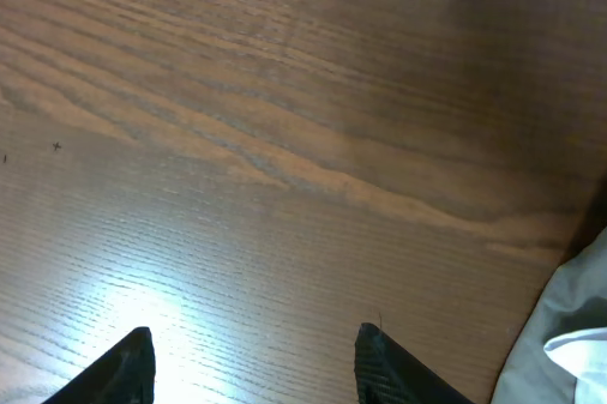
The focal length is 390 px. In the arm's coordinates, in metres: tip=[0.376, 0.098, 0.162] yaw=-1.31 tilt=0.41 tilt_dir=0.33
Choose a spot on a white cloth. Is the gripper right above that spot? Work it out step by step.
White cloth: pixel (595, 353)
Where the gripper would land: (260, 259)
Offset right in the image ≈ 0.209 m
Offset up in the image ≈ -0.053 m
Image right, in the arm's axes = (cos(yaw), sin(yaw)) = (cos(-1.31), sin(-1.31)) = (0.258, -0.966)
Image up, in the arm's axes = (-sin(yaw), cos(yaw)) = (0.966, 0.258)
Move = offset right · image right + offset up · image up = 0.209 · (0.258, -0.966) + (-0.053) · (0.966, 0.258) = (0.003, -0.216) m
New position = tip + move = (0.376, 0.098) + (0.003, -0.216) = (0.379, -0.118) m
Distance to move = √(0.003² + (-0.216)²) = 0.216 m
Lined up (within 0.02 m)? 0.216 ≥ 0.02, so no
